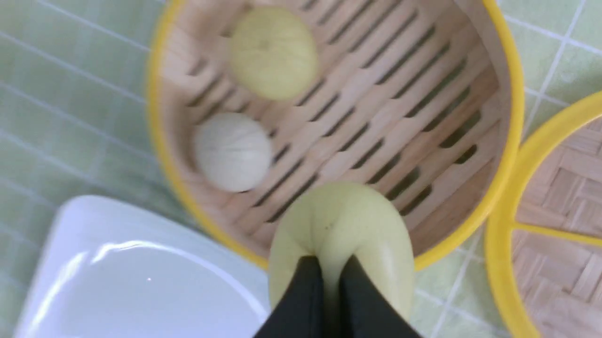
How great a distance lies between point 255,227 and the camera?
11.53 inches

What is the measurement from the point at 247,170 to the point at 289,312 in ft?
0.629

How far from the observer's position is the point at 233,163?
0.877 feet

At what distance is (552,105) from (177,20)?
23.6 cm

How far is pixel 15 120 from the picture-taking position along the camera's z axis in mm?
361

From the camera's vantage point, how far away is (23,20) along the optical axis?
13.88 inches

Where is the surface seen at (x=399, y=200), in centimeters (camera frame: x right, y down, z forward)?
(5.6, 1.5, 26.4)

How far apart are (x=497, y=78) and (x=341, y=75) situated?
0.089 meters

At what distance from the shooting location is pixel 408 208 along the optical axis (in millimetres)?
266

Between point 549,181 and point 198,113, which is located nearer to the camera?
point 549,181

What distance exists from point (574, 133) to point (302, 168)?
0.536 ft

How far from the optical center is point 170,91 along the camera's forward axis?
26.9cm

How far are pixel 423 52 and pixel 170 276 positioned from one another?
0.242 m

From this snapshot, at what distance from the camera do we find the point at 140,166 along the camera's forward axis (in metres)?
0.336

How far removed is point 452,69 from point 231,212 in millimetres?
168

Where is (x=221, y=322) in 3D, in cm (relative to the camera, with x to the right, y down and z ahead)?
(-6.6, 10.9, 32.1)

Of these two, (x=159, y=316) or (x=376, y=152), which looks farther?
(x=159, y=316)

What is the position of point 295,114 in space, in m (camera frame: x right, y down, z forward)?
(-0.010, -0.041, 0.275)

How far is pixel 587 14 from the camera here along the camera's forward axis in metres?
0.268

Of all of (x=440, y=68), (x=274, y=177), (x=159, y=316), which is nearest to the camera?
(x=440, y=68)

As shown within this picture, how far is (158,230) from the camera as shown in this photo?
322 mm

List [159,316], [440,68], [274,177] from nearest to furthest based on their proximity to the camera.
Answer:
1. [440,68]
2. [274,177]
3. [159,316]

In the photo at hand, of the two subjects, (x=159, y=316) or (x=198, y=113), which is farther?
(x=159, y=316)
